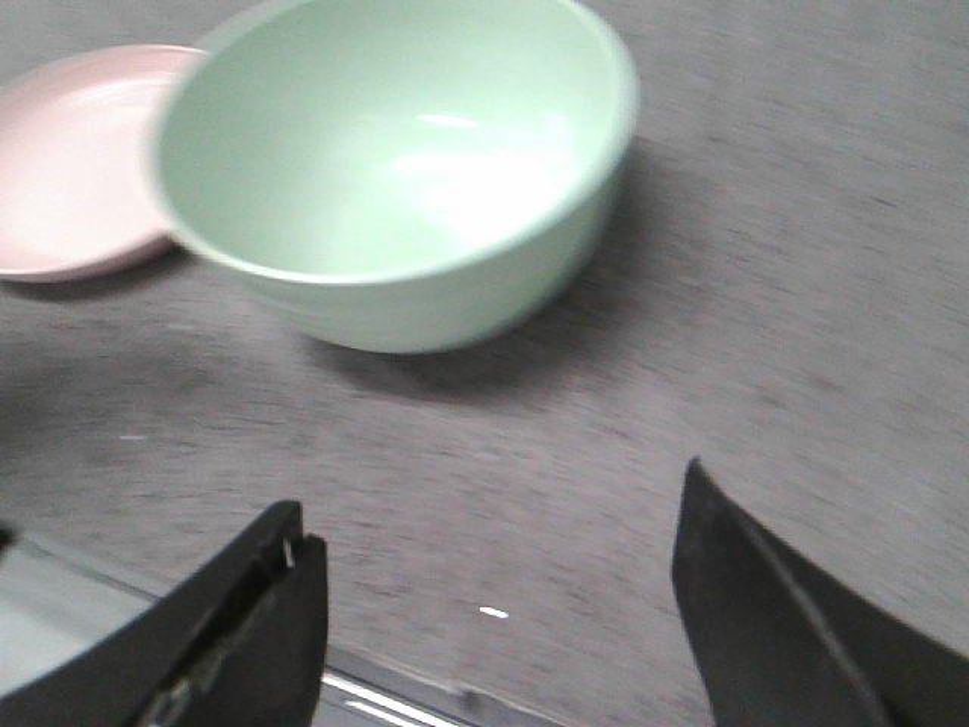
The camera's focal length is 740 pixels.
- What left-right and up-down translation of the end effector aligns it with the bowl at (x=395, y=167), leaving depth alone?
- Left: 5.0 centimeters and up: 2.1 centimeters
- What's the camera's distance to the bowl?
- About 39.4 centimeters
